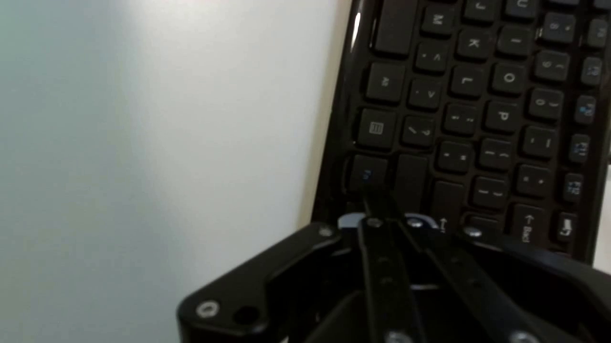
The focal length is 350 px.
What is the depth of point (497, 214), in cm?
17.0
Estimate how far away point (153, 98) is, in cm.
19.0
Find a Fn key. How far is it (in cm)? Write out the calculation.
Location: (366, 172)
Edge pixels: (350, 172), (385, 178)
Size in the image = sqrt((385 - 350)^2 + (178 - 172)^2) = 36 px
Physical size: about 1.7 cm
Depth = focal length * physical size / size in the image = 350 * 1.7 / 36 = 16.5 cm
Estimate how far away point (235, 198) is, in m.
0.188
